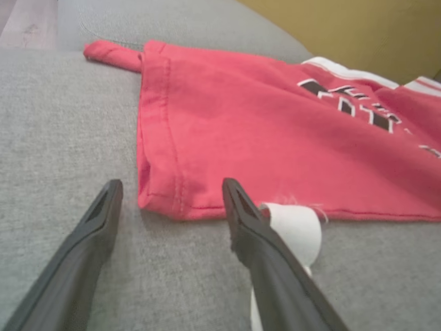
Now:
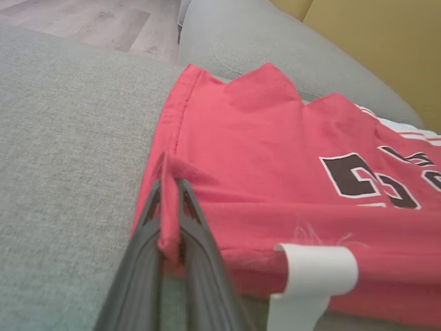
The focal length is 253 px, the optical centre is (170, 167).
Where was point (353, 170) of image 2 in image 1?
moved
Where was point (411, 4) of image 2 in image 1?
out of view
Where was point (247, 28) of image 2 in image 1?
out of view
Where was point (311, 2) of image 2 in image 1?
out of view
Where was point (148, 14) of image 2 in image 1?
out of view
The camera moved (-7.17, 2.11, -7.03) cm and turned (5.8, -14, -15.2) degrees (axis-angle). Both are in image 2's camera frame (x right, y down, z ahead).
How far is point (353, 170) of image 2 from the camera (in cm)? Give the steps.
Same point in image 1: it moved, so can't triangulate
Estimated depth ≈ 19.2 cm
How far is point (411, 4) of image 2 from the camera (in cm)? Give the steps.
Same point in image 1: out of view, so can't triangulate
Estimated depth ≈ 72.1 cm
